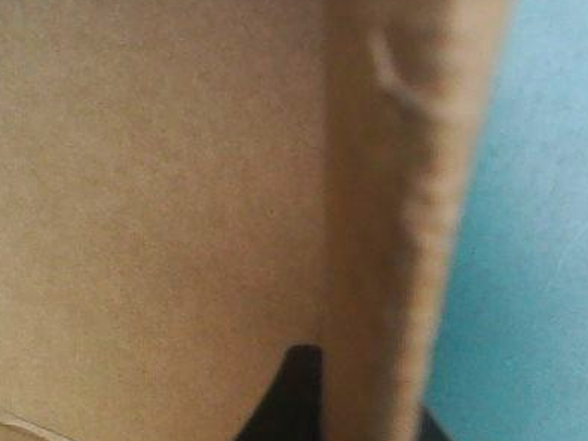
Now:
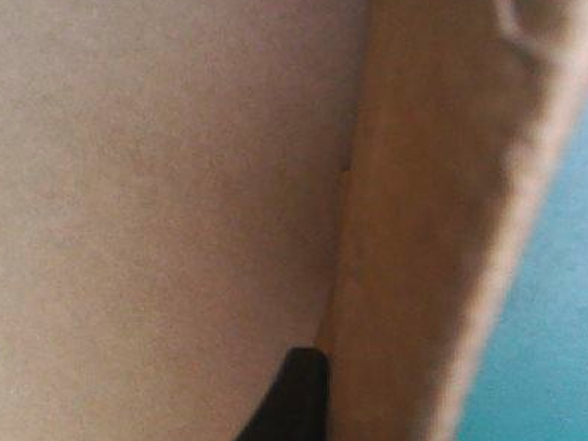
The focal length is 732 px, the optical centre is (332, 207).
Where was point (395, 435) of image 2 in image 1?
on the gripper
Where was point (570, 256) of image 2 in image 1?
out of view
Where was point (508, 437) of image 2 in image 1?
out of view
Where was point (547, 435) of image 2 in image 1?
out of view
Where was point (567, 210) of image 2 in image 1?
out of view
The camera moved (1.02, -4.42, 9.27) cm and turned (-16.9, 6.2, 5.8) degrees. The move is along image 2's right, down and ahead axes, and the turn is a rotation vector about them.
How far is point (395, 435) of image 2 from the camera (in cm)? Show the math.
Same point in image 1: it moves with the camera, so can't triangulate
Depth by eye ≈ 9.0 cm
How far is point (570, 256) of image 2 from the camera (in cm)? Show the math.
Same point in image 1: out of view, so can't triangulate
Depth by eye ≈ 17.0 cm
